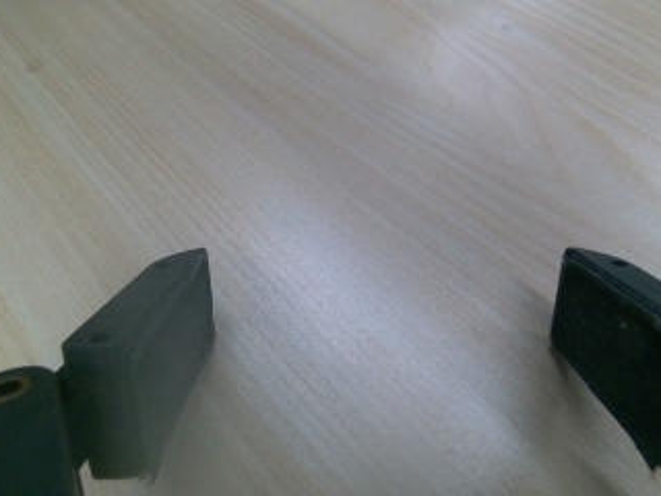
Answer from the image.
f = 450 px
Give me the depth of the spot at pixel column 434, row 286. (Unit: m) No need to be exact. 0.11 m
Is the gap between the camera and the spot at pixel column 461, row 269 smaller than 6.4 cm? no
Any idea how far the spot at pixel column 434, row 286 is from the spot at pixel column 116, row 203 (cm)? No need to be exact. 9 cm
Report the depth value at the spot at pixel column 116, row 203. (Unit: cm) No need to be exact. 12 cm
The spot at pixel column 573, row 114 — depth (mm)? 134 mm
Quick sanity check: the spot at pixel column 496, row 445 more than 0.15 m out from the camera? no
